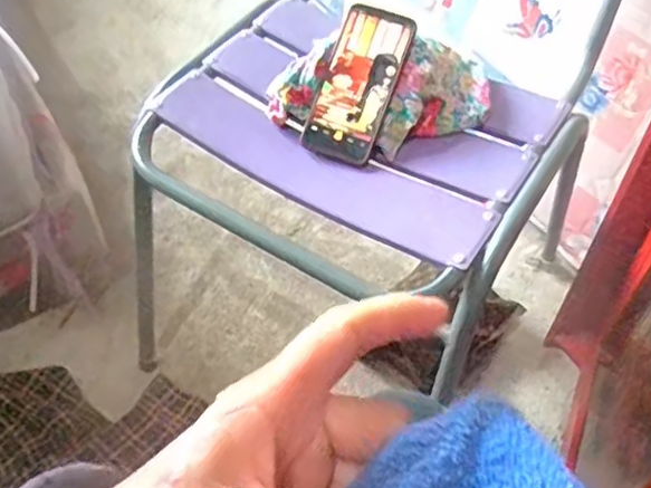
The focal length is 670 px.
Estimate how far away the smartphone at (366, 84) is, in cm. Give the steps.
Edges: (387, 11), (330, 157)
True span across the view ~ 16.6 cm
Span in pixels = sqrt((387 - 330)**2 + (157 - 11)**2) = 157 px
Distance = focal length * true span / span in pixels = 670 * 16.6 / 157 = 70.8 cm
